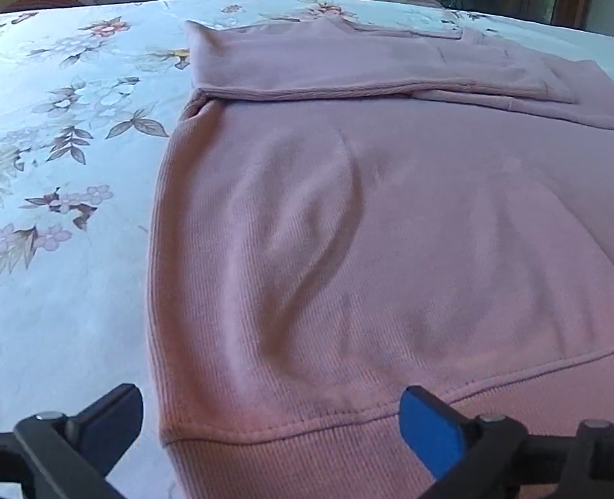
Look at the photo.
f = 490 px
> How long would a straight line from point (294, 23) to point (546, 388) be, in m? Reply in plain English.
From point (294, 23) to point (546, 388) it is 0.504 metres.
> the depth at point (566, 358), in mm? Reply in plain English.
From the viewpoint of this photo, point (566, 358) is 189 millimetres away.
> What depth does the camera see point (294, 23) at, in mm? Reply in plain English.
Relative to the camera, point (294, 23) sits at a depth of 542 millimetres.
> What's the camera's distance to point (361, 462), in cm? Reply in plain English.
Along the camera's viewing axis, point (361, 462) is 15.3 centimetres out.
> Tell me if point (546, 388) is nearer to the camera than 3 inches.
no
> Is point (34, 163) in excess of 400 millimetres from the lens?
no
